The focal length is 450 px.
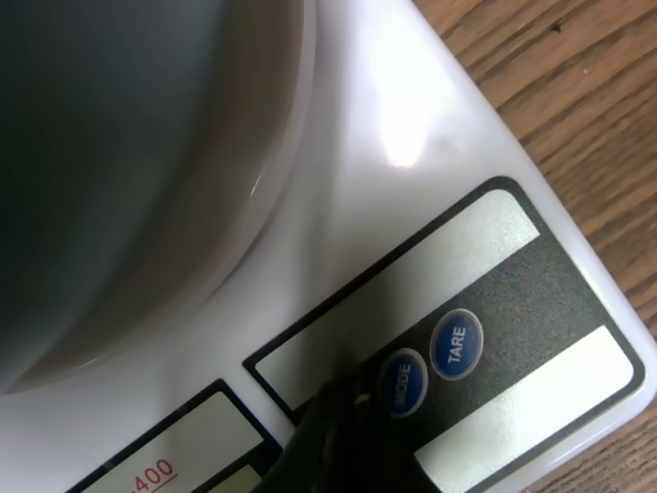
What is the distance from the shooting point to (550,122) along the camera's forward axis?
104mm

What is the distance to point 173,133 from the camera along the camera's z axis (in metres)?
0.096

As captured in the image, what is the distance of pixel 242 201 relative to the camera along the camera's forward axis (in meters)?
0.094

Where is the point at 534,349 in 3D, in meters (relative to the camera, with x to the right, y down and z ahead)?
(0.043, 0.022, 0.091)

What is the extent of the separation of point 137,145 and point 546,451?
0.111 metres

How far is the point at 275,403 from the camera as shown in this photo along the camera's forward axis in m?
0.098

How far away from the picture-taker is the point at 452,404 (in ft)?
0.309

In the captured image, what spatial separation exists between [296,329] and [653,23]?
10.8 cm

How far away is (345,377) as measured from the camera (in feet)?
0.313

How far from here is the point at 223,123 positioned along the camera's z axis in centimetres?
9.4

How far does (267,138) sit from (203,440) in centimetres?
6.7

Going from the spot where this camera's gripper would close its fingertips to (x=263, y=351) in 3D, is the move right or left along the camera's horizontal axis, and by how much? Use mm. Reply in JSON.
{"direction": "left", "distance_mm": 19}

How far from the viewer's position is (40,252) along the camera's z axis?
101 millimetres

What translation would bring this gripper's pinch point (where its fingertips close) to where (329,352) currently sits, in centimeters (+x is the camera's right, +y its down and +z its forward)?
(-0.4, -1.1, 0.0)

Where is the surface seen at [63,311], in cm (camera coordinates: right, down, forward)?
(-5.9, 1.4, 10.1)

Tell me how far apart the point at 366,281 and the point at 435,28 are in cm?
6.5

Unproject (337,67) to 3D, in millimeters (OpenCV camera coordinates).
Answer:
(2, -36, 89)

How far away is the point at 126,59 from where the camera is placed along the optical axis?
3.78 inches

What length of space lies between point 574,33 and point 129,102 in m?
0.103

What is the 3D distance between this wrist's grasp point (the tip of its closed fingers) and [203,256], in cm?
4.5

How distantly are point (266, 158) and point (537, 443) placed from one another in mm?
85
